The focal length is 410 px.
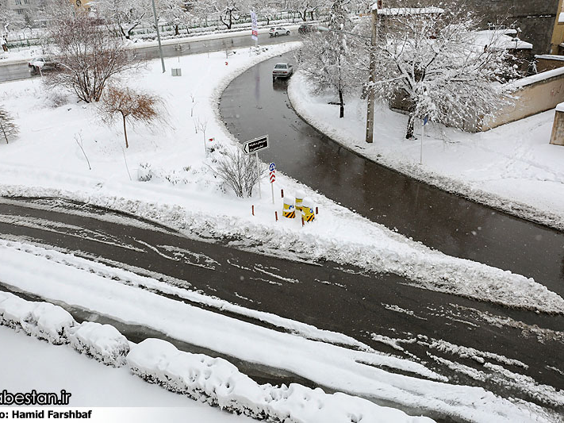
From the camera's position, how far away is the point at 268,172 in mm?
16664

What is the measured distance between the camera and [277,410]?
247 inches

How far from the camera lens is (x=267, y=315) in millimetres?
9638

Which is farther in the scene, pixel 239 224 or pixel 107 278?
pixel 239 224

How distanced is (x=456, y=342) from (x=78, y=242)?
36.3ft

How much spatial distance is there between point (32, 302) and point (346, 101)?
70.4 ft

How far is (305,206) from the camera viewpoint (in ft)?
43.4

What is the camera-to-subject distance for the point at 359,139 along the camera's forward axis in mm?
20530

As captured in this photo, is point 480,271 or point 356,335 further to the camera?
point 480,271

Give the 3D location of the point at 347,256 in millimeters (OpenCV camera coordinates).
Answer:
(1864, 1294, 11790)

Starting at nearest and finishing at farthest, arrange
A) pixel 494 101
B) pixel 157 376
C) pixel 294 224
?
pixel 157 376
pixel 294 224
pixel 494 101

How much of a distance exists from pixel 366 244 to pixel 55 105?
22822 millimetres

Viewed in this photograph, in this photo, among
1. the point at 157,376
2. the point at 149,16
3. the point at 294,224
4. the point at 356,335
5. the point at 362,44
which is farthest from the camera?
the point at 149,16

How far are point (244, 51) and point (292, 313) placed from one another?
39234mm

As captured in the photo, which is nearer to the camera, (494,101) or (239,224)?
(239,224)

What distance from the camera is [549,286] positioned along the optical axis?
1030 cm

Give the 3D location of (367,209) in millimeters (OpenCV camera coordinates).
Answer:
(2981, -55, 14307)

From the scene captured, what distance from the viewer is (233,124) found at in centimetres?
2393

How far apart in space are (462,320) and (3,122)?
22323 mm

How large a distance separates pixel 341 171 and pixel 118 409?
12858 mm

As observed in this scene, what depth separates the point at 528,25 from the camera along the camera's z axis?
2704cm

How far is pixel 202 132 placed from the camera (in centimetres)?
2190

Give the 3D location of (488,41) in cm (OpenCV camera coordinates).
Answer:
(1080, -888, 2146)
